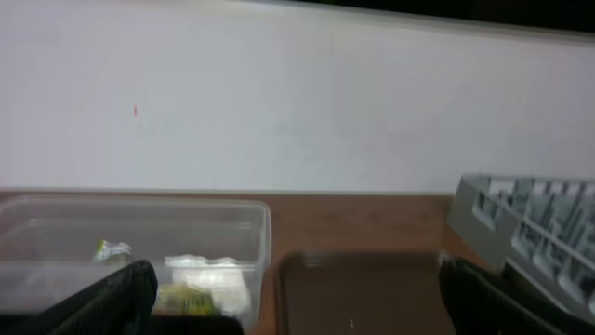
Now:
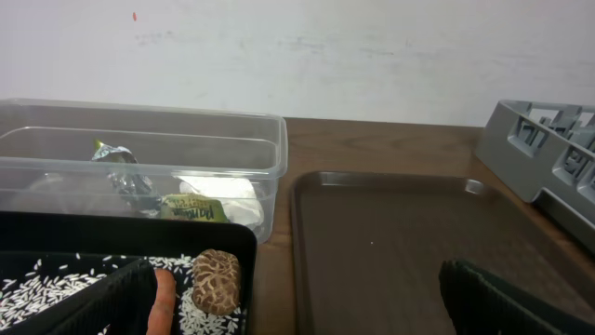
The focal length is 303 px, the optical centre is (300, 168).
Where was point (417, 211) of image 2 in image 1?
[394, 287]
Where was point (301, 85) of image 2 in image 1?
[285, 164]
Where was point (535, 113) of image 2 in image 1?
[495, 187]
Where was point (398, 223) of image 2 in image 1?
[376, 301]
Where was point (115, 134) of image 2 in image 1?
[112, 224]
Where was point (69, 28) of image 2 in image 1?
[74, 121]
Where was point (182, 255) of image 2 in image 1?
out of view
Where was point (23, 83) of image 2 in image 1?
[24, 169]
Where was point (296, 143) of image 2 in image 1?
[281, 220]
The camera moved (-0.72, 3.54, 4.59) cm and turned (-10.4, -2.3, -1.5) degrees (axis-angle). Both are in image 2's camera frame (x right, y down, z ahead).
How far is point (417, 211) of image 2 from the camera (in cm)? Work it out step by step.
Same point in image 1: (394, 287)
Lens distortion: small
Corrected for the turn = (394, 287) rotated by (10.4, 2.3, 1.5) degrees = (400, 231)
Parallax in y = 231 - 211 = 20 px
Pixels from centre = 231 - 168 = 63 px
Depth = (focal length * move down - pixels from centre * move ahead) / parallax = (303 * 3.54 - 63 * 4.59) / 20 = (1072.62 - 289.17) / 20 = 783.45 / 20 = 39.2 cm
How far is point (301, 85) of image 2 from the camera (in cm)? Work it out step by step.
Same point in image 1: (285, 164)
Lens distortion: small
Corrected for the turn = (285, 164) rotated by (10.4, 2.3, 1.5) degrees = (298, 108)
Parallax in y = 108 - 85 = 23 px
Pixels from centre = 108 - 168 = -60 px
Depth = (focal length * move down - pixels from centre * move ahead) / parallax = (303 * 3.54 - (-60) * 4.59) / 23 = (1072.62 - (-275.4)) / 23 = 1348.02 / 23 = 58.6 cm
